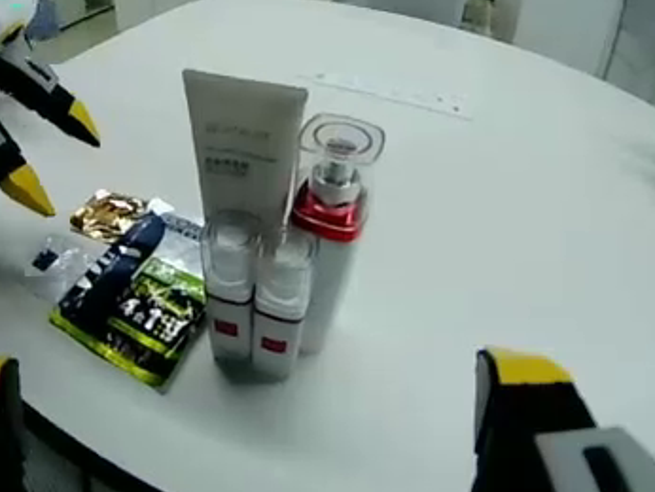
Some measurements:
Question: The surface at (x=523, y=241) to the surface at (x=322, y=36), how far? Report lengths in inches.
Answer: Just about 23.8 inches.

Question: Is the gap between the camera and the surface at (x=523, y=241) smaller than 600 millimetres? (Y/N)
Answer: Y

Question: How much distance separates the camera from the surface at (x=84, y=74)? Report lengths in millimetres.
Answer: It's about 542 millimetres away.

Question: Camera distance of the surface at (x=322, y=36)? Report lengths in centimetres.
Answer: That's 75.6 centimetres.

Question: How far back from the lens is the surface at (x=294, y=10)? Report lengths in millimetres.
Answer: It's roughly 900 millimetres from the lens.

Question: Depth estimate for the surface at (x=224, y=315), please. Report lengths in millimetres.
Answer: 217 millimetres or so.

